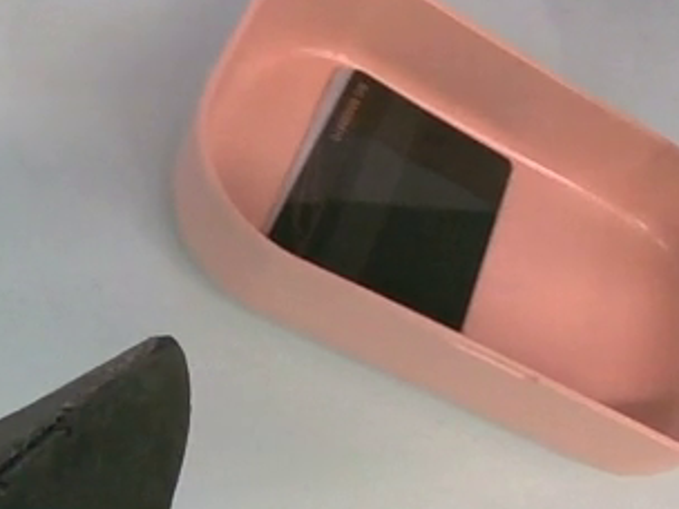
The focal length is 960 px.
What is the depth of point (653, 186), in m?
0.34
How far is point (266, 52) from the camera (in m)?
0.30
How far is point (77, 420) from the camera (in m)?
0.11
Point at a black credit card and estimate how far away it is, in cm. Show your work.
Location: (398, 181)
Endpoints: (305, 152), (489, 239)
Span in the image = √((489 - 305)² + (239 - 152)²) = 204 px
Real span ≈ 6.5 cm
Depth = focal length × real span / span in the image = 960 × 6.5 / 204 = 30.6 cm
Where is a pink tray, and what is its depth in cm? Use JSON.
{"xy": [628, 295], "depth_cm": 33.6}
